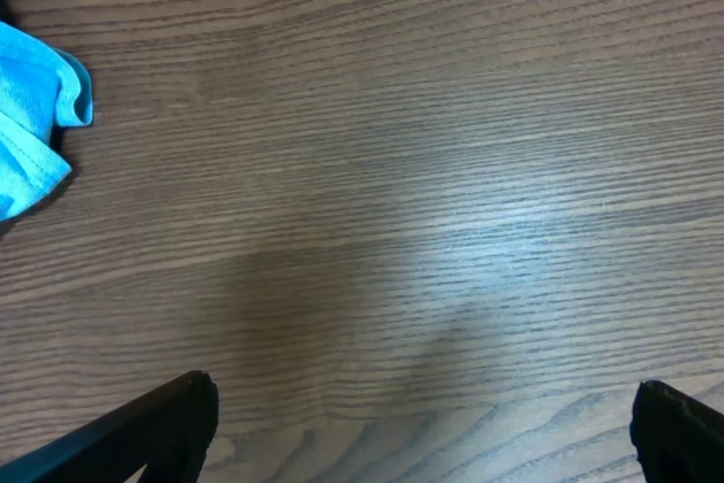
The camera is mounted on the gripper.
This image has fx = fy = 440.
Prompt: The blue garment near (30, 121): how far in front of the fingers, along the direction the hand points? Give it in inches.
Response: 5.2

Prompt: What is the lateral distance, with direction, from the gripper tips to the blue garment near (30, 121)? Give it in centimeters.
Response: left 18.4

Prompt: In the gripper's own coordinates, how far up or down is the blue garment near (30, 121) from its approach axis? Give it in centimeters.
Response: up 3.5

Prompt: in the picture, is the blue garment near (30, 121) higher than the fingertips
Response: yes

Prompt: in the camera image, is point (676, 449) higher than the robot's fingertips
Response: no

